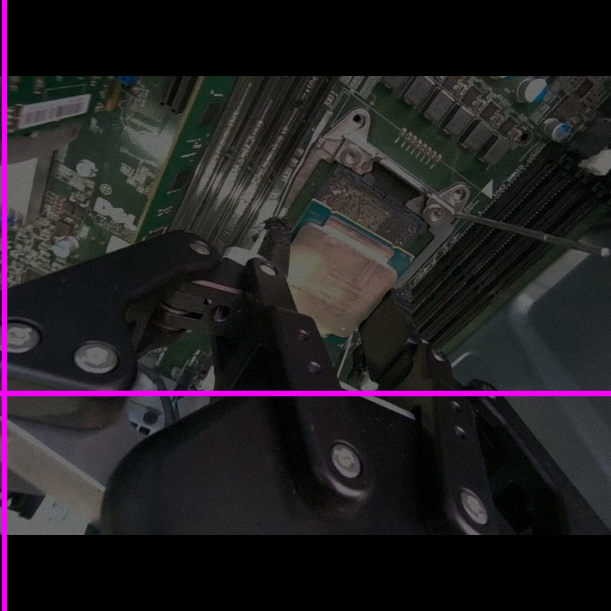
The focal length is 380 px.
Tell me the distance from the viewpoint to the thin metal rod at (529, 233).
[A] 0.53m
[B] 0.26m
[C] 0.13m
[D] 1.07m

C

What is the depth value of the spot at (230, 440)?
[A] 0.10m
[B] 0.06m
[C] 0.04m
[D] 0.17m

B

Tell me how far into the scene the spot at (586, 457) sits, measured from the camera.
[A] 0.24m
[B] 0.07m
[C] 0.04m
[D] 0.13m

D

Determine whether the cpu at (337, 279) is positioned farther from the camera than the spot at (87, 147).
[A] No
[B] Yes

A

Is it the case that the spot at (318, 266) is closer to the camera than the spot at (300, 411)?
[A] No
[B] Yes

A

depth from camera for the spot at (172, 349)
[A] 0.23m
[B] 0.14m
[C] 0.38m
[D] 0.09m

A

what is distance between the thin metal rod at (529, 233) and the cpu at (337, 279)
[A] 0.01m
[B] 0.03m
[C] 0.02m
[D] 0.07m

D

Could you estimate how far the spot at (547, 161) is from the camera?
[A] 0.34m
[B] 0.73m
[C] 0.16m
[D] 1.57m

C

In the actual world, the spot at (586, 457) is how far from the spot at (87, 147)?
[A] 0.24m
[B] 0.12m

A

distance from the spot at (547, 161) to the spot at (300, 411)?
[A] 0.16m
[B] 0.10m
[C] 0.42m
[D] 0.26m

A

